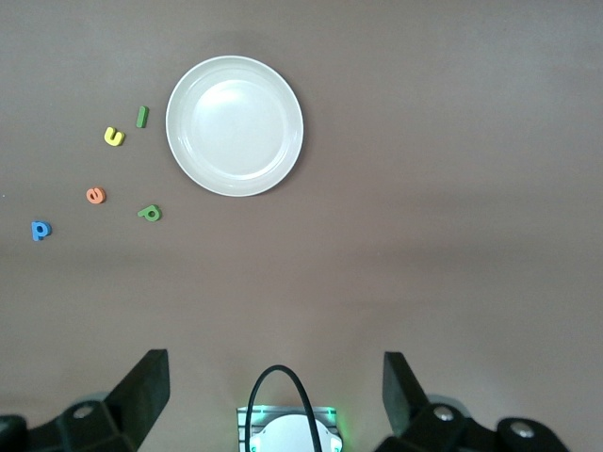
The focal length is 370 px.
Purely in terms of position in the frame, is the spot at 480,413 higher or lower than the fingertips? lower
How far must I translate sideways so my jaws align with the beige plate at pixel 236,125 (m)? 0.087 m to the left
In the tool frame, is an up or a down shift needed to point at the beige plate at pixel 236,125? up
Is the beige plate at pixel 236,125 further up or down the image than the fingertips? up
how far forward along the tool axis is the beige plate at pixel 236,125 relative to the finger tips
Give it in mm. 405 mm
